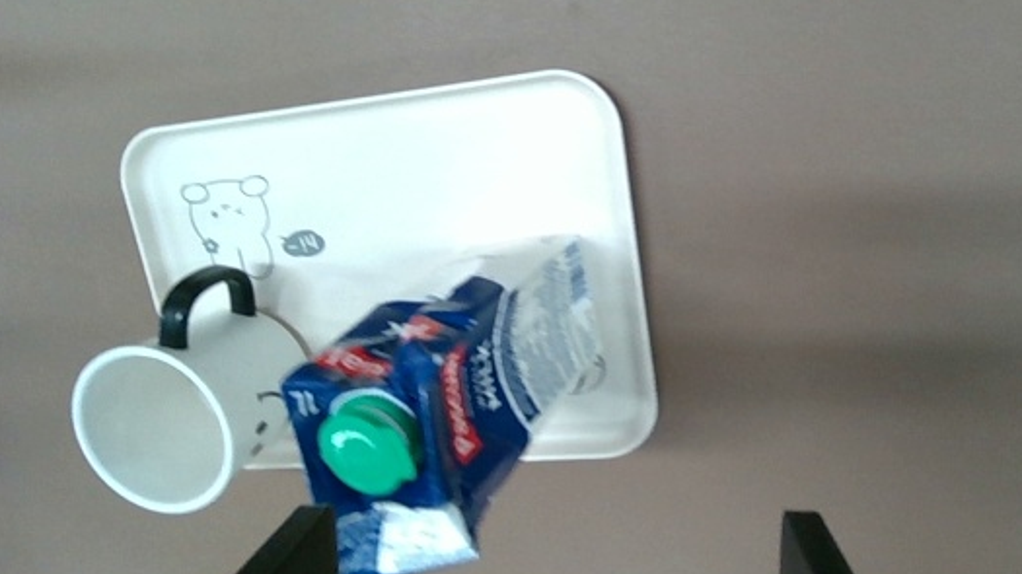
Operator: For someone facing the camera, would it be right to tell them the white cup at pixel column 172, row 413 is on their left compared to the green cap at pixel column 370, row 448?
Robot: no
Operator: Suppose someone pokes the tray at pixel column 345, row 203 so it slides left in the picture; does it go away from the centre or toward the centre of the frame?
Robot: away from the centre
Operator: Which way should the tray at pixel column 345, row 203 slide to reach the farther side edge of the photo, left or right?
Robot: right
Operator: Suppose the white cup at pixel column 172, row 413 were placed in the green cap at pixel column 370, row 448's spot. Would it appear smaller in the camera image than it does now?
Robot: no
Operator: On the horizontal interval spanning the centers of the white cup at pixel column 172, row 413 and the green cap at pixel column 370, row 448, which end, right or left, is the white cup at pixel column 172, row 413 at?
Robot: left
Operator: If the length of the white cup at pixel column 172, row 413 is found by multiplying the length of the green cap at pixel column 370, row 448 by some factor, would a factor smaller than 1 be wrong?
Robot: yes
